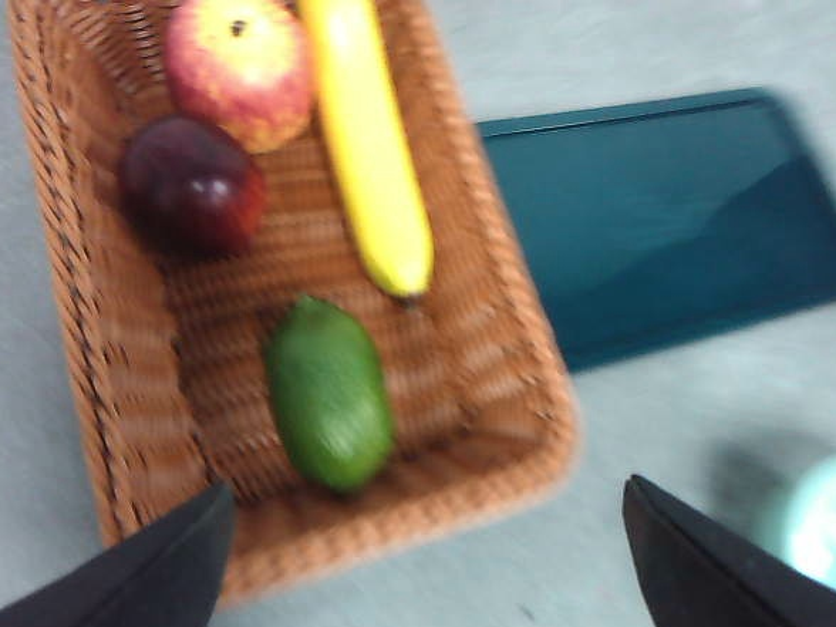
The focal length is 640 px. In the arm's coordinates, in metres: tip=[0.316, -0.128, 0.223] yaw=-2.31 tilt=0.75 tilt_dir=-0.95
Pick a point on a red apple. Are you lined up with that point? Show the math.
Red apple: at (239, 63)
Spot straight below the gripper: (365, 547)
Offset right in the image ~ -0.065 m
Offset up in the image ~ 0.202 m
Image right, in the arm's axes = (cos(yaw), sin(yaw)) = (cos(-2.31), sin(-2.31)) = (-0.674, -0.739)
Image up, in the arm's axes = (-sin(yaw), cos(yaw)) = (0.739, -0.674)
Move = offset right * image right + offset up * image up = -0.065 * (-0.674, -0.739) + 0.202 * (0.739, -0.674) = (0.193, -0.088) m
Goal = tip + move = (0.316, -0.128) + (0.193, -0.088) = (0.509, -0.216) m
Length of the move = sqrt(0.193**2 + (-0.088)**2) = 0.212 m
Lined up (within 0.02 m)? 0.212 >= 0.02, so no
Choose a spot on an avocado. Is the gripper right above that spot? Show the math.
Avocado: at (327, 394)
Spot straight below the gripper: (365, 547)
Offset right in the image ~ -0.018 m
Offset up in the image ~ 0.060 m
Image right, in the arm's axes = (cos(yaw), sin(yaw)) = (cos(-2.31), sin(-2.31)) = (-0.674, -0.739)
Image up, in the arm's axes = (-sin(yaw), cos(yaw)) = (0.739, -0.674)
Move = offset right * image right + offset up * image up = -0.018 * (-0.674, -0.739) + 0.060 * (0.739, -0.674) = (0.056, -0.027) m
Goal = tip + move = (0.316, -0.128) + (0.056, -0.027) = (0.372, -0.155) m
Length of the move = sqrt(0.056**2 + (-0.027)**2) = 0.062 m
Lined up (within 0.02 m)? 0.062 >= 0.02, so no
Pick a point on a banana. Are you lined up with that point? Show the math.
Banana: at (363, 142)
Spot straight below the gripper: (365, 547)
Offset right in the image ~ -0.008 m
Offset up in the image ~ 0.189 m
Image right, in the arm's axes = (cos(yaw), sin(yaw)) = (cos(-2.31), sin(-2.31)) = (-0.674, -0.739)
Image up, in the arm's axes = (-sin(yaw), cos(yaw)) = (0.739, -0.674)
Move = offset right * image right + offset up * image up = -0.008 * (-0.674, -0.739) + 0.189 * (0.739, -0.674) = (0.145, -0.121) m
Goal = tip + move = (0.316, -0.128) + (0.145, -0.121) = (0.461, -0.249) m
Length of the move = sqrt(0.145**2 + (-0.121)**2) = 0.189 m
Lined up (within 0.02 m)? 0.189 >= 0.02, so no
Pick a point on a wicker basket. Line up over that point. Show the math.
Wicker basket: at (555, 427)
Spot straight below the gripper: (365, 547)
Offset right in the image ~ 0.082 m
Offset up in the image ~ 0.051 m
Image right, in the arm's axes = (cos(yaw), sin(yaw)) = (cos(-2.31), sin(-2.31)) = (-0.674, -0.739)
Image up, in the arm's axes = (-sin(yaw), cos(yaw)) = (0.739, -0.674)
Move = offset right * image right + offset up * image up = 0.082 * (-0.674, -0.739) + 0.051 * (0.739, -0.674) = (-0.018, -0.095) m
Goal = tip + move = (0.316, -0.128) + (-0.018, -0.095) = (0.298, -0.223) m
Length of the move = sqrt((-0.018)**2 + (-0.095)**2) = 0.097 m
Already lined up (within 0.02 m)? 0.097 >= 0.02, so no
